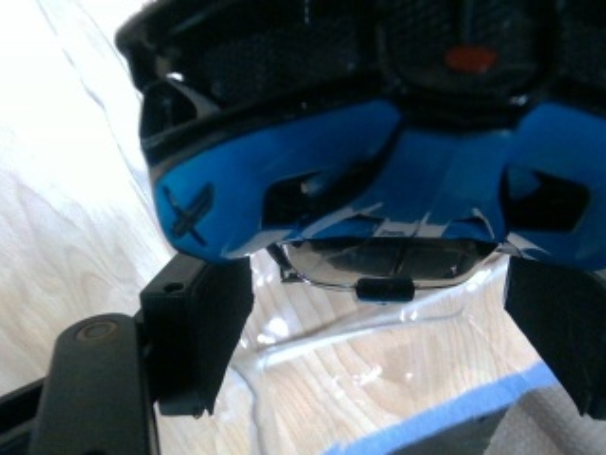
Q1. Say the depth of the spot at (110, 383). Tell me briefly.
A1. Roughly 5.7 cm.

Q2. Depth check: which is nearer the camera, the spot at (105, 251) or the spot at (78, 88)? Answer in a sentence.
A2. It's the spot at (78, 88).

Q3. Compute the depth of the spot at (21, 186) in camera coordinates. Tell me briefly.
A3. Close to 17.5 cm.

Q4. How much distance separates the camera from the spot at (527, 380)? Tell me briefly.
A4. Roughly 30.3 cm from the viewpoint.

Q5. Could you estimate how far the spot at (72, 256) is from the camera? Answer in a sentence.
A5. The spot at (72, 256) sits about 19.3 cm away.

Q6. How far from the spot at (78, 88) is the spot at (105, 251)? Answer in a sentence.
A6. That's roughly 7.1 cm.

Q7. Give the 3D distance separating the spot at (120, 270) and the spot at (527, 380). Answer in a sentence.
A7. That's roughly 29.5 cm.

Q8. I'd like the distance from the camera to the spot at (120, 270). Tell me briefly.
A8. Depth: 20.0 cm.

